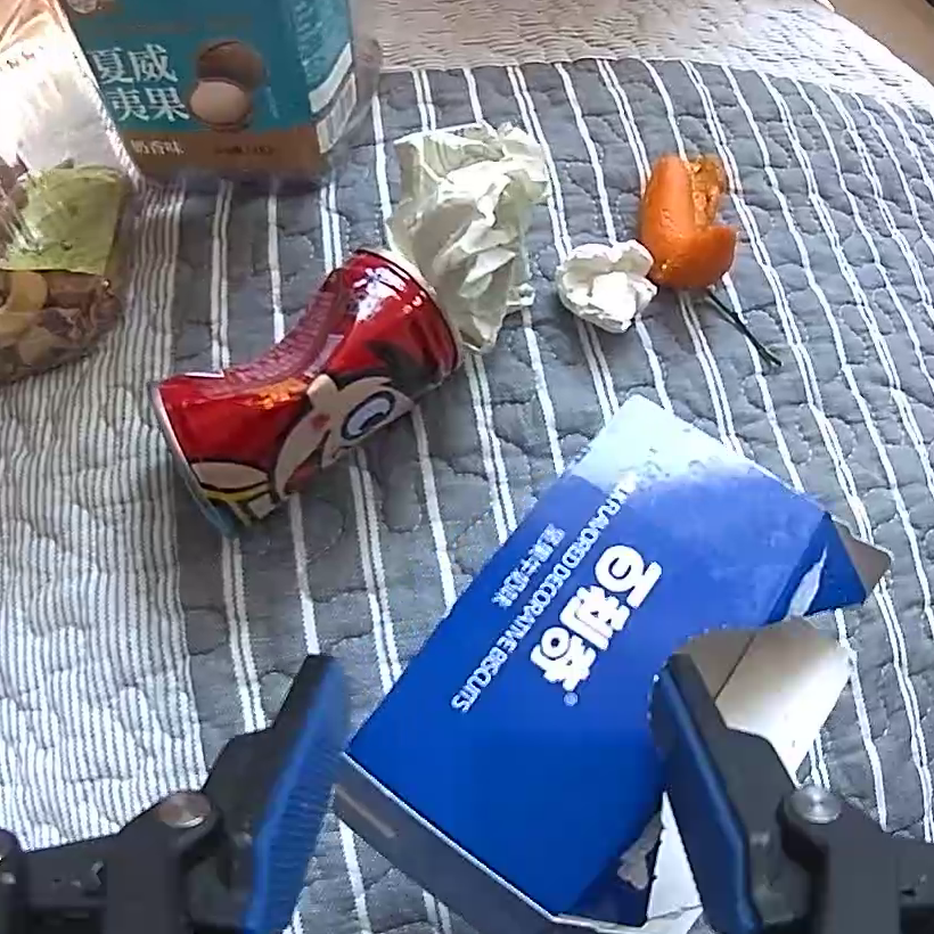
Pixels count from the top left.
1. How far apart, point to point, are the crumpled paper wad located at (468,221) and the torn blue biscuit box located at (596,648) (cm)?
about 11.4 cm
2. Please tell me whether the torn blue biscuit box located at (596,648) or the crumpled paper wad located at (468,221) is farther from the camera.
the crumpled paper wad
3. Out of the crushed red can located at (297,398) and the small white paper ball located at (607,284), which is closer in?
the crushed red can
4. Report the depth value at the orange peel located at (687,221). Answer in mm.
about 243 mm
